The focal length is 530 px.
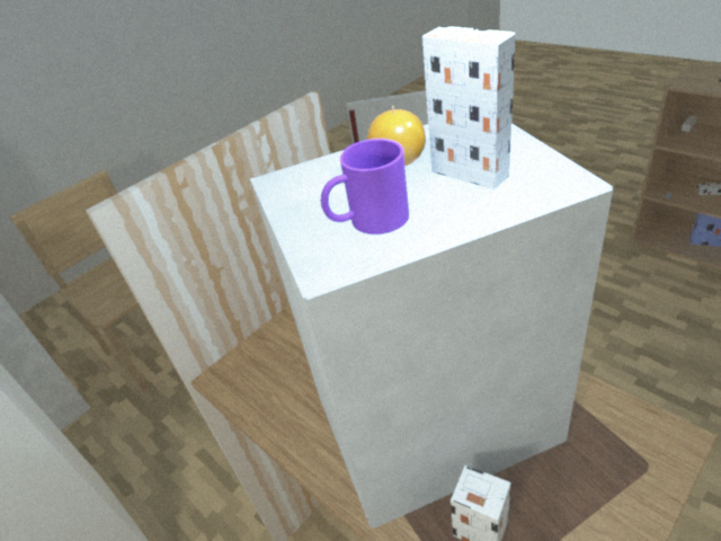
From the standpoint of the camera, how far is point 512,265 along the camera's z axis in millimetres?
659

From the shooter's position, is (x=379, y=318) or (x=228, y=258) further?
(x=228, y=258)

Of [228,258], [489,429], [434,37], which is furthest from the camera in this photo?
[228,258]

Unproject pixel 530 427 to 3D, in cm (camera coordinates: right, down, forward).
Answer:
(29.3, 27.2, 91.6)

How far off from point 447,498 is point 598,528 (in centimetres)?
24.8

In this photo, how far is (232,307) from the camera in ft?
4.136

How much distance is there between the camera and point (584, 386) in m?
1.084

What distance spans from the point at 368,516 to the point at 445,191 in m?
0.570

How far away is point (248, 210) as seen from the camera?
1.191 meters

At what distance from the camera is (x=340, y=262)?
2.015 feet

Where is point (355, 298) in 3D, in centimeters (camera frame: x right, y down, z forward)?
(-0.6, 3.1, 59.7)

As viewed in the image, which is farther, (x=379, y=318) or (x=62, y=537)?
(x=62, y=537)

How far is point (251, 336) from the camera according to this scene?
52.50 inches

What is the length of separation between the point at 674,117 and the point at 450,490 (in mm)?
2288

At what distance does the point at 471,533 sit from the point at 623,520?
25.8 centimetres

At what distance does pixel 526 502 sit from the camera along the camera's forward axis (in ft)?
3.020

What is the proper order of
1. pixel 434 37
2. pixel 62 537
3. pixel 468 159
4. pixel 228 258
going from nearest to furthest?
1. pixel 434 37
2. pixel 468 159
3. pixel 228 258
4. pixel 62 537

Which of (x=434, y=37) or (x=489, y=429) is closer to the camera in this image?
(x=434, y=37)

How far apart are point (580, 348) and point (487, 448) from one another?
23.4cm

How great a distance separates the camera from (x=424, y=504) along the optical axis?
93.9 centimetres

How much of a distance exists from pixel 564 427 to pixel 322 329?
0.589m

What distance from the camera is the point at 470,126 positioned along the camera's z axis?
650mm

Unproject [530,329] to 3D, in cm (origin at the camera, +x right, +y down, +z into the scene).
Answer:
(24.0, 8.4, 75.1)
